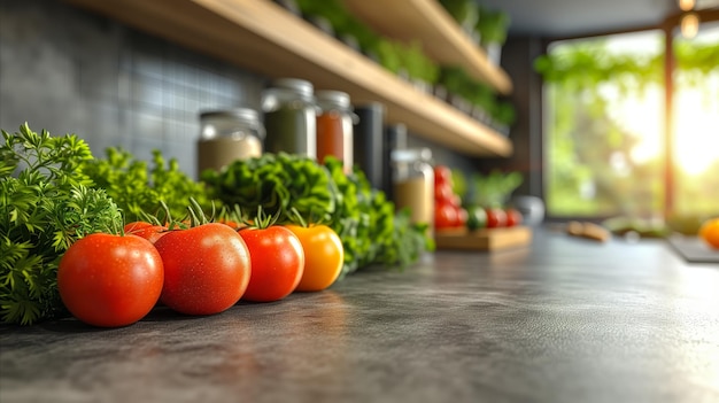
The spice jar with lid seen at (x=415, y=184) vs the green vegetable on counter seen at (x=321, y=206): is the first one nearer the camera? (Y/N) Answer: N
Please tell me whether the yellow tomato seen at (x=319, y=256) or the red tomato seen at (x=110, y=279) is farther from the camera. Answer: the yellow tomato
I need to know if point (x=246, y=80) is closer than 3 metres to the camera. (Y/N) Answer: Y
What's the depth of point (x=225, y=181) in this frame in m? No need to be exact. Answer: 1.00 metres
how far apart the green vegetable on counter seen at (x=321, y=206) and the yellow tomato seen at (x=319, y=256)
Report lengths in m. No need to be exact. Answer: 0.08 metres
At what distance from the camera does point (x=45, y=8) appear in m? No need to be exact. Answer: 1.16 metres
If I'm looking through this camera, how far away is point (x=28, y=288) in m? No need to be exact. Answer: 0.74 metres
